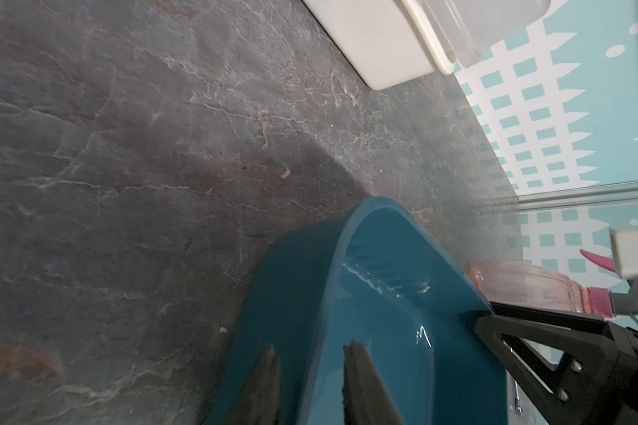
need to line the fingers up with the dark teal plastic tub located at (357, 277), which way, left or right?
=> The dark teal plastic tub located at (357, 277)? right.
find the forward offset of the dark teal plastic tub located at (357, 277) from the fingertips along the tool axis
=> Around 110 mm to go.
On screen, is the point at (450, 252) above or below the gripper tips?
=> In the picture, the point at (450, 252) is above the gripper tips.
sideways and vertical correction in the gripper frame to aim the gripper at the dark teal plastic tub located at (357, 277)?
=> It's 36 mm to the right and 65 mm down in the gripper's frame.
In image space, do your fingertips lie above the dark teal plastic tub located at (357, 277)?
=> No.
